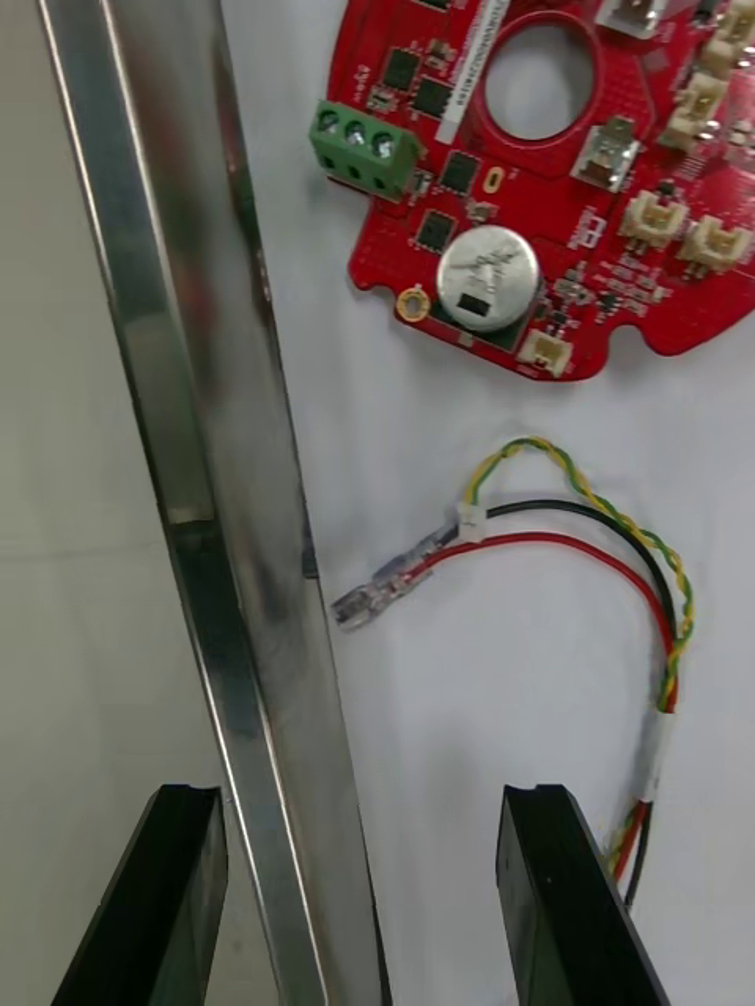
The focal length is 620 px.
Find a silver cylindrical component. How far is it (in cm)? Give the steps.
Location: (480, 280)
Endpoints: (440, 294), (537, 262)
Size in the image = √((537 − 440)² + (294 − 262)²) = 102 px
Physical size ≈ 1.6 cm
Depth = focal length × physical size ÷ size in the image = 620 × 1.6 ÷ 102 = 9.7 cm
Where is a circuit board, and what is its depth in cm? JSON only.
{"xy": [653, 200], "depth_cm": 10.2}
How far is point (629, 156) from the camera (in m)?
0.10
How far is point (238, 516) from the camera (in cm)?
11.1
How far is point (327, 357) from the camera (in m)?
0.12
